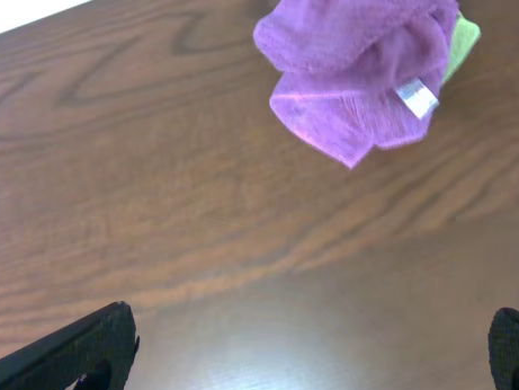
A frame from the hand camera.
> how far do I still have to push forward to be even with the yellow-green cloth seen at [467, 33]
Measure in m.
Approximately 0.284 m.
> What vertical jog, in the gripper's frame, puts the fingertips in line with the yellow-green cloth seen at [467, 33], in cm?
It's 7.3 cm up.
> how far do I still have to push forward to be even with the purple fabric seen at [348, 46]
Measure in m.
Approximately 0.250 m.
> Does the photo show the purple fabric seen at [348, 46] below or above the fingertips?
The purple fabric seen at [348, 46] appears above the fingertips in the photo.
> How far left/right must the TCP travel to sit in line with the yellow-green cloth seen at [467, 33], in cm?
Should be 14.0 cm right.
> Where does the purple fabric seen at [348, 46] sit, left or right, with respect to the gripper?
I'd say right.
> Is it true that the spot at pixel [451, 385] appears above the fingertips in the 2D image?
No.
